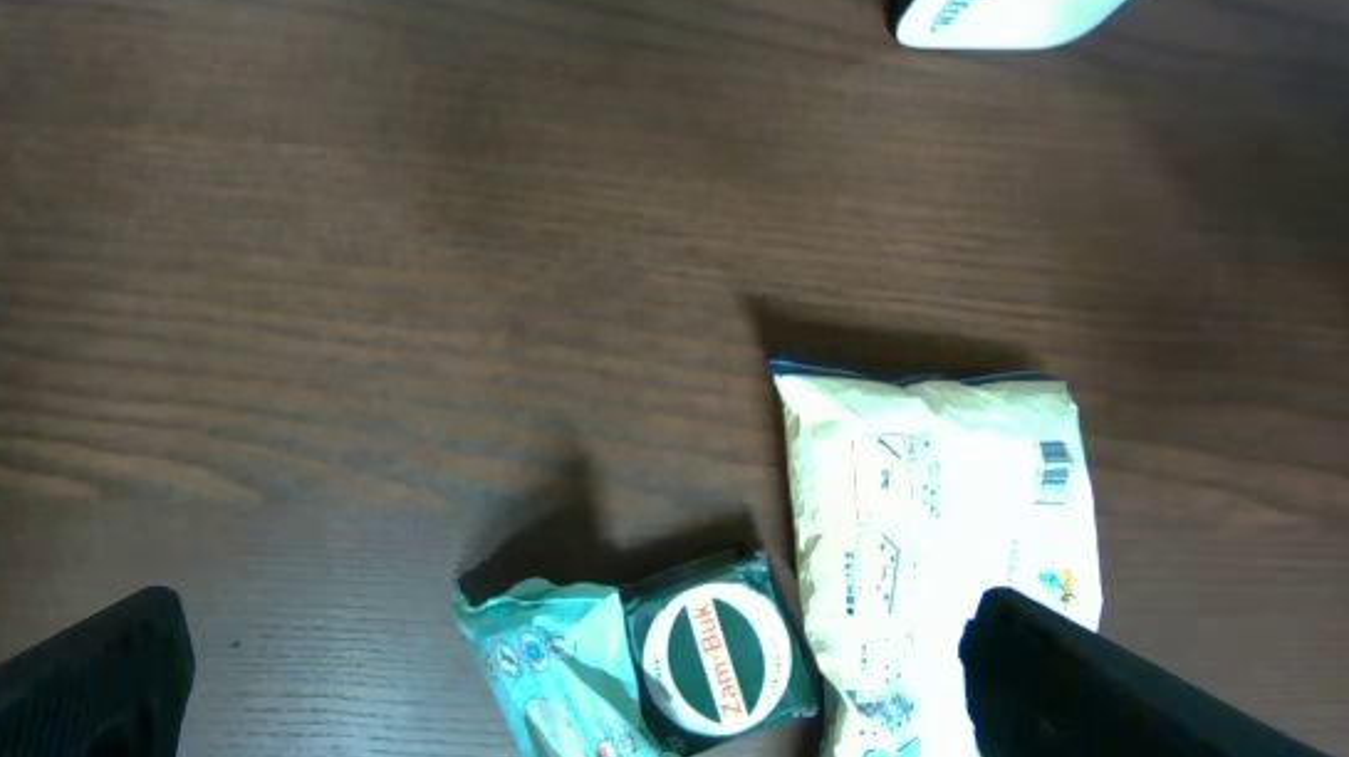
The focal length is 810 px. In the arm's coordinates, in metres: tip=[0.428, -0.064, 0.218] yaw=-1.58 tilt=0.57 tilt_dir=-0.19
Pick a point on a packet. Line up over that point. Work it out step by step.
Packet: at (941, 488)
Where the gripper would land: (501, 499)
Gap right in the image ≈ 0.149 m
Gap up in the image ≈ 0.008 m
Image right, in the arm's axes = (cos(yaw), sin(yaw)) = (cos(-1.58), sin(-1.58)) = (-0.009, -1.000)
Image up, in the arm's axes = (-sin(yaw), cos(yaw)) = (1.000, -0.009)
Move = gap right × image right + gap up × image up = 0.149 × (-0.009, -1.000) + 0.008 × (1.000, -0.009) = (0.007, -0.149) m
Target = tip + move = (0.428, -0.064) + (0.007, -0.149) = (0.435, -0.213) m
Length of the move = √(0.007² + (-0.149)²) = 0.149 m
Already lined up (within 0.02 m)? 0.149 ≥ 0.02, so no
